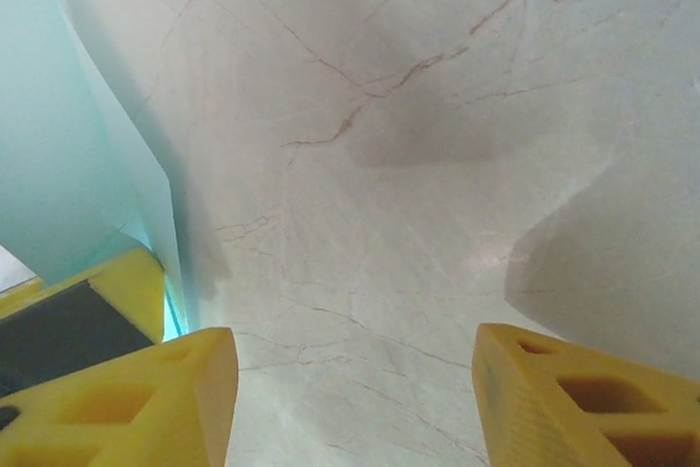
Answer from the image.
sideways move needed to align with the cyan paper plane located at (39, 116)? Left by 11.4 cm
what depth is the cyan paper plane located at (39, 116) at 17.9 cm
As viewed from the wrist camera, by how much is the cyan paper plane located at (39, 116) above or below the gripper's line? Up by 1.0 cm
